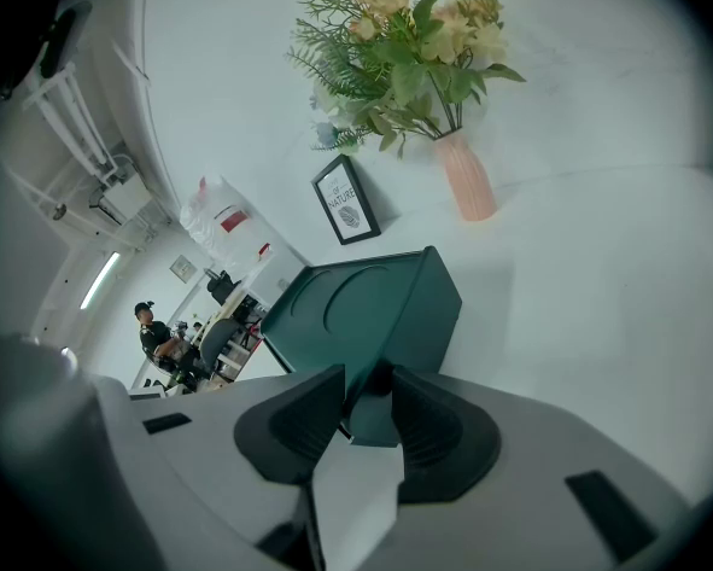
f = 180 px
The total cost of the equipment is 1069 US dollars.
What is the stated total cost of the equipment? The stated total cost of the equipment is 1069 US dollars.
Which is closer to where the photo was taken from, pixel (377, 202) or the box located at (361, 303)? box located at (361, 303)
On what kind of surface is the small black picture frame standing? It is standing on a smooth white surface next to a pale wall.
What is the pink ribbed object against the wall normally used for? It is a vase, which is normally used for holding flowers.
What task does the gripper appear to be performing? Grasping a green box
